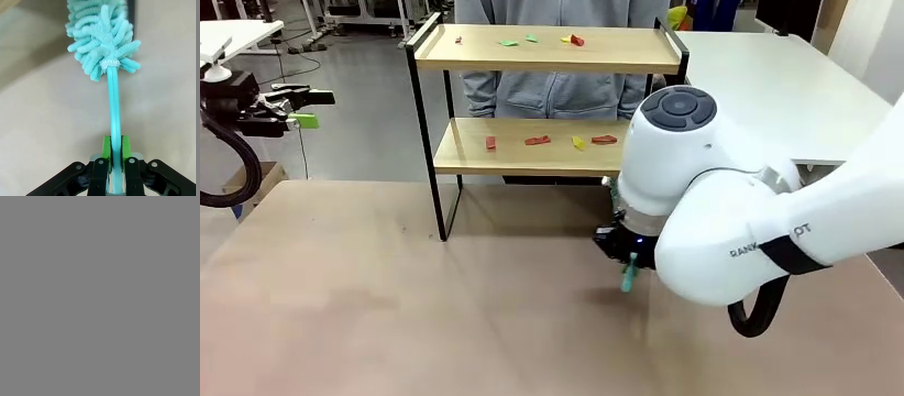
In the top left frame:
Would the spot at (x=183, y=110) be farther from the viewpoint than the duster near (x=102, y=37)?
yes
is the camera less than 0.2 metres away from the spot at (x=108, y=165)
yes
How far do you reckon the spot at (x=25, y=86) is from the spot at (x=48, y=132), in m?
0.093
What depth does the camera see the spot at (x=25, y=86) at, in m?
0.248
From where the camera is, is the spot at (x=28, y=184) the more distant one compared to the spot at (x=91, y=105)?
yes
